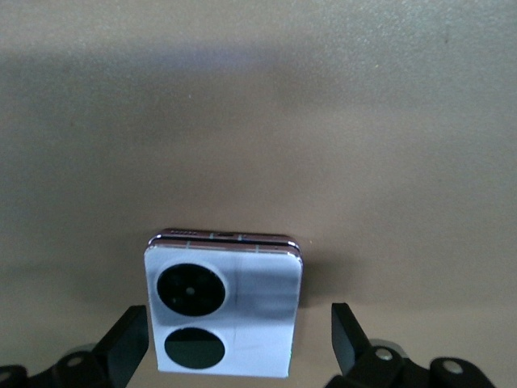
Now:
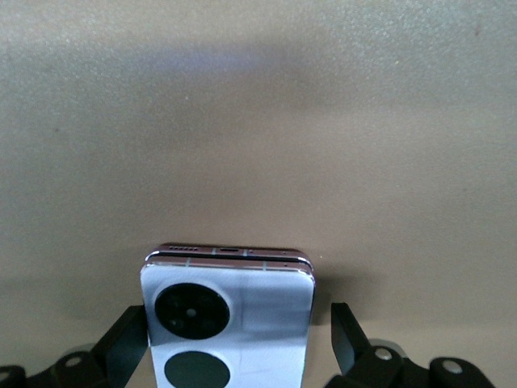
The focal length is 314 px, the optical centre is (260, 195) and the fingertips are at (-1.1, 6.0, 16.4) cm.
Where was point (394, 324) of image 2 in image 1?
[379, 306]
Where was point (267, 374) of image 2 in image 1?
[259, 350]
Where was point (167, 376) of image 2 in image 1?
[167, 351]
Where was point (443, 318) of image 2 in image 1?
[426, 302]
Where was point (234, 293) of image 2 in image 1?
[229, 273]
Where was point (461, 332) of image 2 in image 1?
[443, 315]
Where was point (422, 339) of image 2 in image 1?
[407, 322]
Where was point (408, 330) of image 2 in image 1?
[392, 312]
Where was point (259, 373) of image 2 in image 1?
[251, 348]
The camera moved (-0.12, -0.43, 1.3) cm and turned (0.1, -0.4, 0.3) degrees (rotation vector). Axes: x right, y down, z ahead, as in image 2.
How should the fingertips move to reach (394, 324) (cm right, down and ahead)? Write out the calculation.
Same point in image 1: (379, 306)
Lens distortion: small
Without the rotation = (379, 306) rotated by (-0.1, 0.4, -0.3) degrees = (382, 306)
Shift in y = 306 - 324 = -18 px
Pixels from centre = 306 - 195 = 111 px
Depth = (focal length × move down - pixels from centre × move ahead) / shift = (314 × (-0.43) - 111 × 1.3) / (-18) = (-135.02 - 144.3) / (-18) = -279.32 / (-18) = 15.5 cm
Right of the camera ≈ 6.7 cm
Down from the camera ≈ 6.5 cm
Offset = (right, down, depth) - fingertips = (6.7, 6.5, 15.5) - (-1.1, 6.0, 16.4) = (7.8, 0.5, -0.9) cm
Is that point where the fingertips would close? no
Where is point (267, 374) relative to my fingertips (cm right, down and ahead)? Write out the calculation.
Same point in image 1: (259, 350)
Lens distortion: small
Without the rotation = (259, 350) rotated by (-0.1, 0.4, -0.3) degrees = (262, 351)
Shift in y = 351 - 374 = -23 px
Pixels from centre = 351 - 195 = 156 px
Depth = (focal length × move down - pixels from centre × move ahead) / shift = (314 × (-0.43) - 156 × 1.3) / (-23) = (-135.02 - 202.8) / (-23) = -337.82 / (-23) = 14.7 cm
Right of the camera = (x - centre x) × depth / focal length = (267 - 260) × 14.7 / 314 = 0.3 cm
Down from the camera = (y - centre y) × depth / focal length = (374 - 195) × 14.7 / 314 = 8.4 cm
Offset = (right, down, depth) - fingertips = (0.3, 8.4, 14.7) - (-1.1, 6.0, 16.4) = (1.4, 2.4, -1.7) cm
Is that point where the fingertips would close? no
